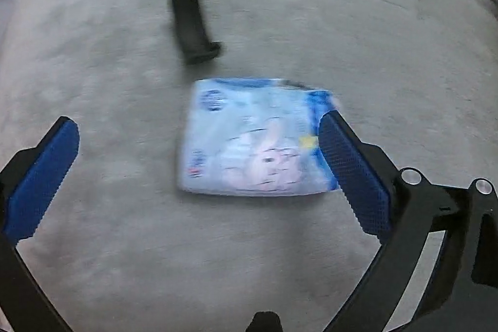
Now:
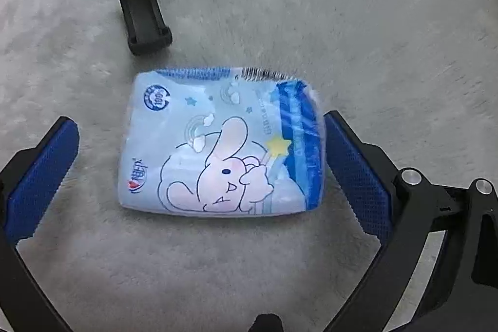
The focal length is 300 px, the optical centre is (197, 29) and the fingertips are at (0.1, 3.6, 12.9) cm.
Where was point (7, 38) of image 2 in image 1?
[56, 41]
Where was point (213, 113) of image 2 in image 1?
[258, 114]
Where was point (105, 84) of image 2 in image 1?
[160, 87]
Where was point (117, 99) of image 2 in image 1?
[171, 100]
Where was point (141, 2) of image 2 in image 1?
[193, 18]
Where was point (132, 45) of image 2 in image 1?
[188, 56]
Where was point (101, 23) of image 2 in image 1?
[153, 34]
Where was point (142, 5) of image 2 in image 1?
[194, 21]
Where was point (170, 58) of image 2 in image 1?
[217, 68]
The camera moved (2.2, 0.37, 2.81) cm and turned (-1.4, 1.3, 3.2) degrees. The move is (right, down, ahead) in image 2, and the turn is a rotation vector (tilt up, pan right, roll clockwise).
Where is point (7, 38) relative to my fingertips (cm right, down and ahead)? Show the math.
Match in image 1: (56, 41)
Lens distortion: too large to triangulate
Depth ≈ 18.1 cm
Right of the camera ≈ -13.5 cm
Down from the camera ≈ 0.6 cm
Offset = (right, down, depth) − fingertips = (-13.5, 0.6, 18.1) − (0.1, 3.6, 12.9) = (-13.6, -3.0, 5.2) cm
Would the fingertips close on that exact spot? no
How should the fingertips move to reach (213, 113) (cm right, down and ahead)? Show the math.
Match in image 1: (258, 114)
Lens distortion: small
Without the rotation = (258, 114) rotated by (1.4, -1.3, -3.2) degrees = (255, 102)
Shift in x = 255 − 213 = 42 px
Pixels from centre = 255 − 197 = 58 px
Depth = (focal length × move right − pixels from centre × move ahead) ÷ shift = (300 × 2.2 − 58 × 2.81) ÷ 42 = (660 − 162.98) ÷ 42 = 497.02 ÷ 42 = 11.8 cm
Right of the camera = (x − centre x) × depth ÷ focal length = (213 − 197) × 11.8 ÷ 300 = 0.6 cm
Down from the camera = (y − centre y) × depth ÷ focal length = (113 − 29) × 11.8 ÷ 300 = 3.3 cm
Offset = (right, down, depth) − fingertips = (0.6, 3.3, 11.8) − (0.1, 3.6, 12.9) = (0.5, -0.3, -1.1) cm
Would the fingertips close on that exact spot? yes
